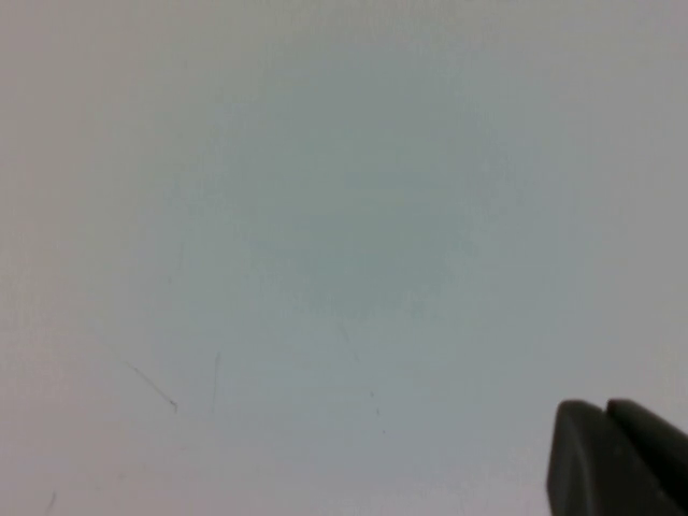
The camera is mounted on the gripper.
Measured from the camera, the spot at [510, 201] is 21.1 inches away.
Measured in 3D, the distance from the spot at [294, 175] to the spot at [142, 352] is 7.8 inches.
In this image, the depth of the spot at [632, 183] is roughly 21.1 inches.
